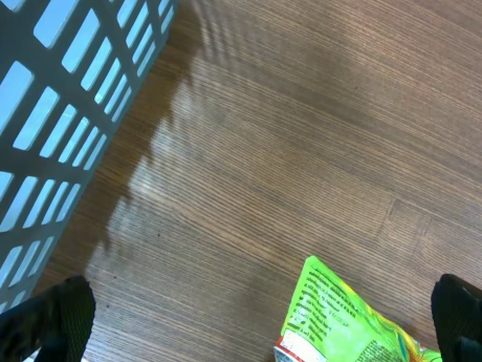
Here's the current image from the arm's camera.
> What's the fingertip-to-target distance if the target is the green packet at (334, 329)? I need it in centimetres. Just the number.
18.4
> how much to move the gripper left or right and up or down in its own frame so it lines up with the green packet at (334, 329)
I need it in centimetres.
5.2 right, 14.2 down
